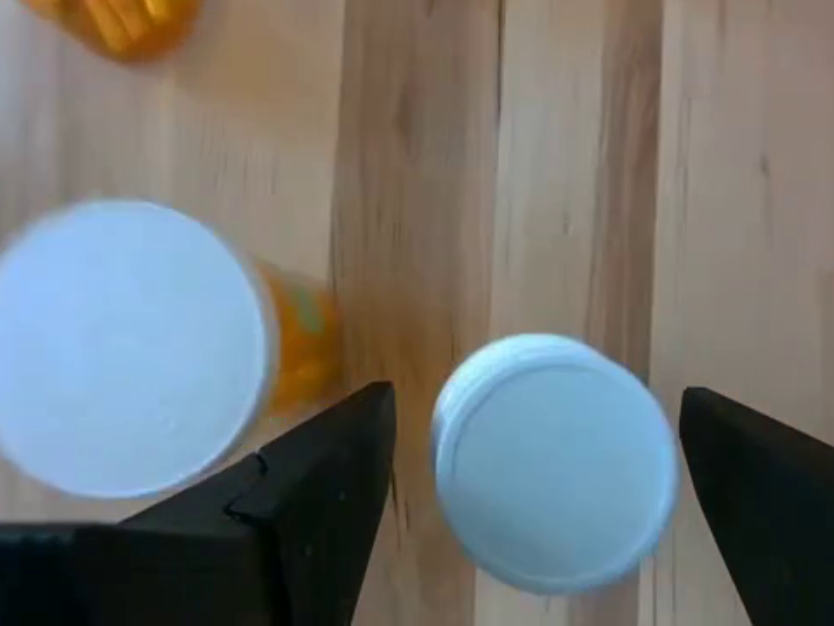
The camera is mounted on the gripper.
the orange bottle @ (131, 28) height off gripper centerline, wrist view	8 centimeters up.
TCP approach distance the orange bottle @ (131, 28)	6 centimeters.
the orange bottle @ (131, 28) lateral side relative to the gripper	Left.
